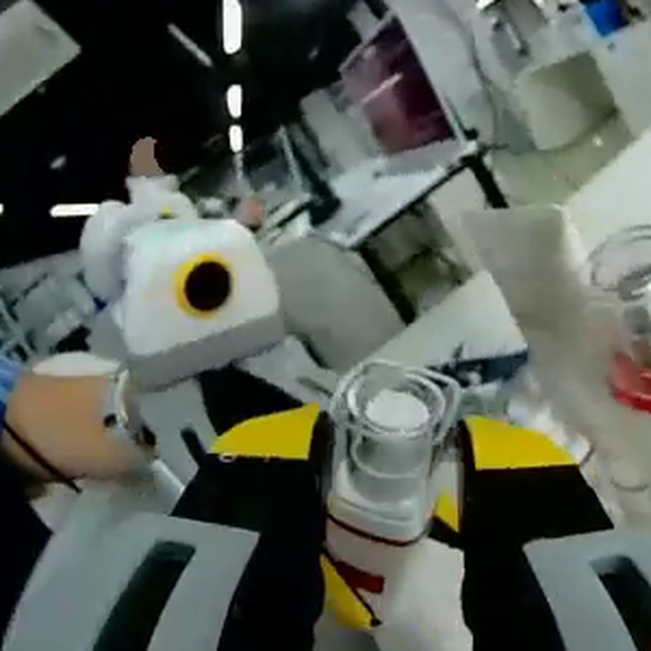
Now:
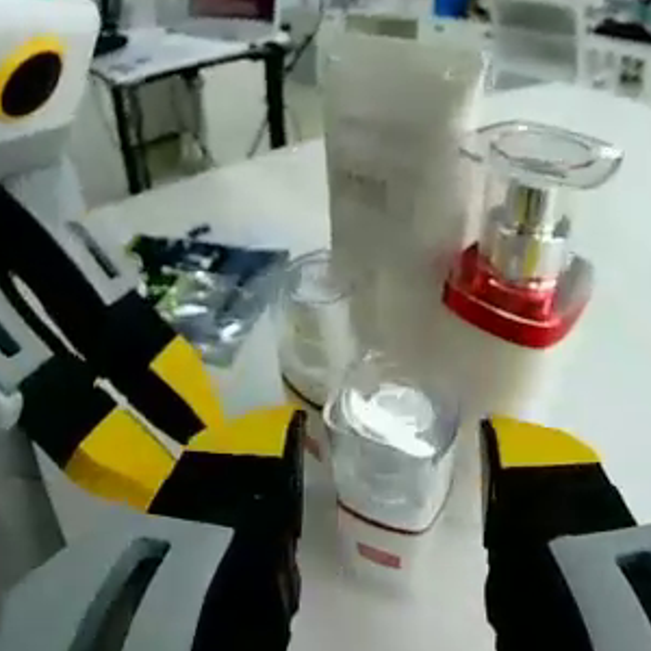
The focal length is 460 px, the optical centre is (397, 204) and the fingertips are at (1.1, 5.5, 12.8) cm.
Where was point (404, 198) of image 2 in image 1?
[564, 320]
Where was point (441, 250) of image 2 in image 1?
[601, 353]
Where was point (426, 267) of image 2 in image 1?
[596, 367]
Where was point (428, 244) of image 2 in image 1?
[589, 352]
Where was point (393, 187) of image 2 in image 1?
[554, 313]
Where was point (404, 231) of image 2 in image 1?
[572, 345]
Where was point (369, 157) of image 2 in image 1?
[527, 297]
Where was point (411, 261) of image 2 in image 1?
[584, 365]
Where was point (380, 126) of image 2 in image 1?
[524, 273]
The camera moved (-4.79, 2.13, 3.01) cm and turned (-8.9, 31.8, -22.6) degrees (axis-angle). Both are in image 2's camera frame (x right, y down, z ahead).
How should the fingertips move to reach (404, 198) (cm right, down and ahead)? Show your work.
Same point in image 1: (564, 320)
Lens distortion: large, but it mostly cancels out here
With the camera's turn undone = (564, 320) rotated by (8.9, -31.8, 22.6) degrees = (265, 248)
Shift in x = 265 - 404 = -139 px
Pixels from centre = 265 - 397 = -132 px
Depth = (focal length * move right - pixels from centre * move ahead) / shift = (460 * (-4.79) - (-132) * 3.01) / (-139) = (-2203.4 - (-397.32)) / (-139) = -1806.08 / (-139) = 13.0 cm
Right of the camera = (x - centre x) * depth / focal length = (404 - 397) * 13.0 / 460 = 0.2 cm
Down from the camera = (y - centre y) * depth / focal length = (198 - 204) * 13.0 / 460 = -0.2 cm
Offset = (right, down, depth) - fingertips = (0.2, -0.2, 13.0) - (1.1, 5.5, 12.8) = (-0.9, -5.7, 0.2) cm
Between the fingers? no
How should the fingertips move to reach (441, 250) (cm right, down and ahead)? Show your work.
Same point in image 1: (601, 353)
Lens distortion: too large to triangulate
Depth ~ 13.5 cm
Right of the camera = (x - centre x) * depth / focal length = (441 - 397) * 13.5 / 460 = 1.3 cm
Down from the camera = (y - centre y) * depth / focal length = (250 - 204) * 13.5 / 460 = 1.4 cm
Offset = (right, down, depth) - fingertips = (1.3, 1.4, 13.5) - (1.1, 5.5, 12.8) = (0.2, -4.1, 0.7) cm
Between the fingers? no
